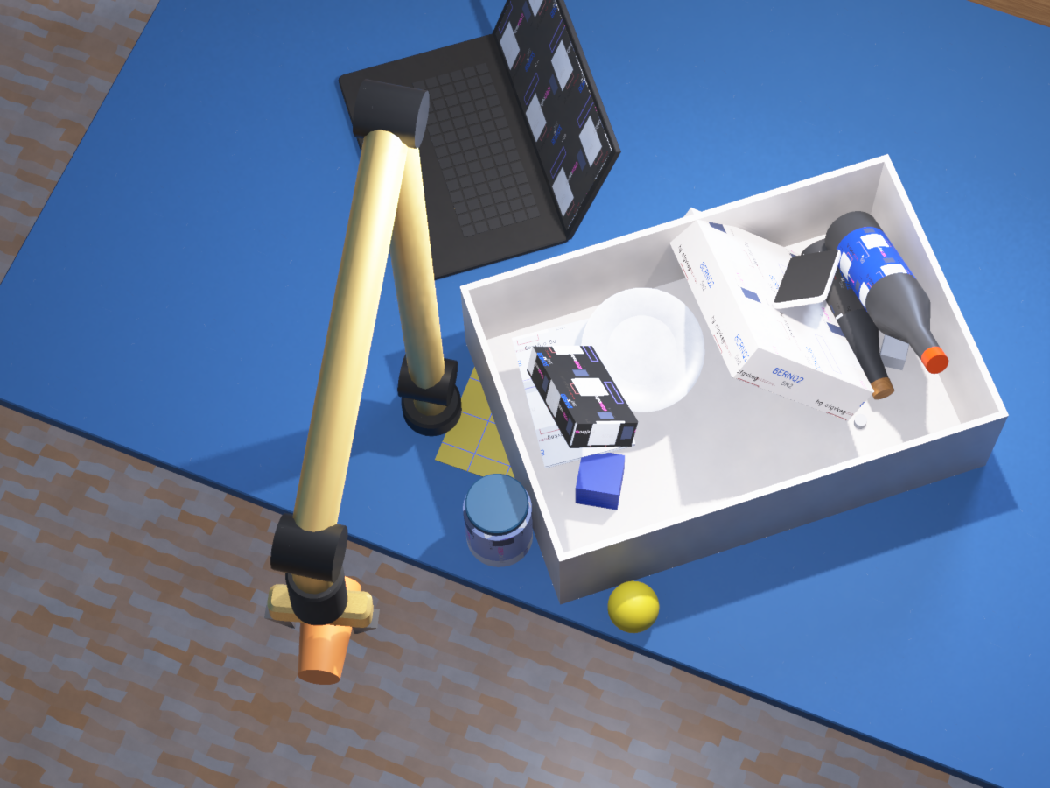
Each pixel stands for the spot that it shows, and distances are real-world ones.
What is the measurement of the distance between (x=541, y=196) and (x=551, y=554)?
1.892 feet

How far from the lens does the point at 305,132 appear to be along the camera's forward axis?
10.480 ft

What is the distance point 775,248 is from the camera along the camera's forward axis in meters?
3.019

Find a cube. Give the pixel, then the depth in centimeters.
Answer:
(893, 353), 299.7 centimeters

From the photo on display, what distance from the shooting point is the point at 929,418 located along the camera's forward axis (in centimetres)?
299.5

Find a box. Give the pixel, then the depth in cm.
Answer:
(763, 332), 278.6 cm

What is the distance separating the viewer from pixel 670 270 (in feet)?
10.007

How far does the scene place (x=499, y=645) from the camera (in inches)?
140.05

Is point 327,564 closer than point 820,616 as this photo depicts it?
Yes

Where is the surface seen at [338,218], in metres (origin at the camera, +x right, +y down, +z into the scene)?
(-0.263, -0.247, 3.137)

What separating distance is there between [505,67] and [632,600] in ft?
2.768

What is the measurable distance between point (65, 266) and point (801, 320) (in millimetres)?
1031

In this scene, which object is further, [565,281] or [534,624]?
[534,624]

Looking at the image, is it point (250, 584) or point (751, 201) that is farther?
point (250, 584)

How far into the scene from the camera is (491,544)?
2839 millimetres

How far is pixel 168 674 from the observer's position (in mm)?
3548

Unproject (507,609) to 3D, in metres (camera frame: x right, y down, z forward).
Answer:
(-0.029, 0.347, 3.581)

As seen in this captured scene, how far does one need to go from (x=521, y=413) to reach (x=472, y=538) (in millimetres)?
227

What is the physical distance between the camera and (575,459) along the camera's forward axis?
2.922 meters
